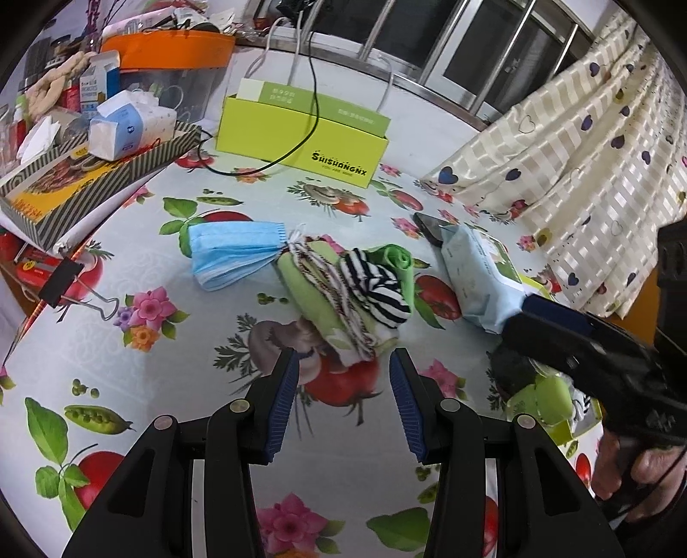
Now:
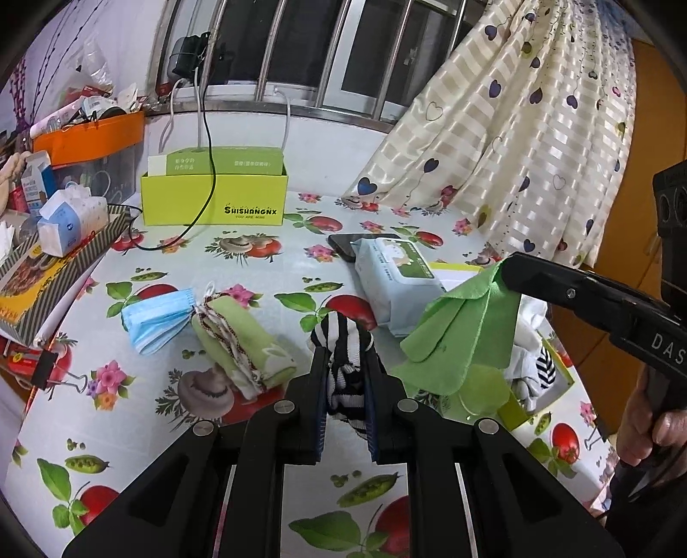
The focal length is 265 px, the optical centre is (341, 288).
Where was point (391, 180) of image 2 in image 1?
[473, 177]
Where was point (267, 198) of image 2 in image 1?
[361, 156]
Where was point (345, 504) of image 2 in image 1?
[425, 500]
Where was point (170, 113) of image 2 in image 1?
[265, 47]
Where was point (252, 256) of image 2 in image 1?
[340, 210]
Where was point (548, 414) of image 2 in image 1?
[576, 442]
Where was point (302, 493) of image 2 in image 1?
[385, 486]
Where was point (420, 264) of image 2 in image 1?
[510, 266]
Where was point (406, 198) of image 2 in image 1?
[480, 199]
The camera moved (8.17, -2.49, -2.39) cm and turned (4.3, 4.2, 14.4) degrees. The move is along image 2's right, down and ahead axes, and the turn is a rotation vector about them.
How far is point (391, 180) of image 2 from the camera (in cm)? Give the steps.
In image 1: (473, 177)
Lens distortion: too large to triangulate
Estimated depth ~ 59.8 cm
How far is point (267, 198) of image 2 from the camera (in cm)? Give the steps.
In image 1: (361, 156)
Lens distortion: too large to triangulate
Estimated depth ~ 42.7 cm
